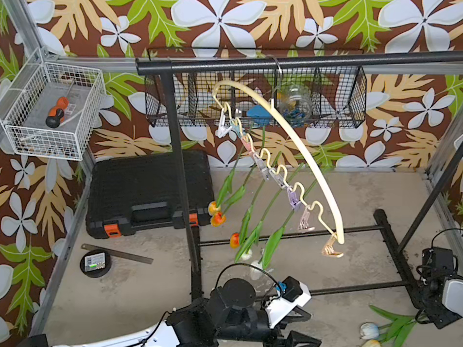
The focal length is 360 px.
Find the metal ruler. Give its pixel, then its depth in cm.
(125, 256), 101.8 cm
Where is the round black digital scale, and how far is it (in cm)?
(94, 264), 97.7 cm
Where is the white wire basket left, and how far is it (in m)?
(50, 111), 0.818 m
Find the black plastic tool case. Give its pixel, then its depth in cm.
(131, 191), 106.8 cm
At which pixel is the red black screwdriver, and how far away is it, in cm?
(55, 118), 81.0 cm
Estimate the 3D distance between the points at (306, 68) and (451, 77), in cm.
71.4
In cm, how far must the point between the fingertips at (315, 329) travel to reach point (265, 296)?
14.6
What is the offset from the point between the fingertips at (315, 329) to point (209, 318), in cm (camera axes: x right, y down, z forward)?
-19.4, -5.1, -9.4
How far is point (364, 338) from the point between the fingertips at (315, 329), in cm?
24.9
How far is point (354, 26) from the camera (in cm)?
88.9
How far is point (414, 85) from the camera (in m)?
1.018
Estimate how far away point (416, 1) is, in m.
0.848
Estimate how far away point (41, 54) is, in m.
0.902
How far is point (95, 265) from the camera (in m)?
0.975
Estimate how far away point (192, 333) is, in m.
0.581
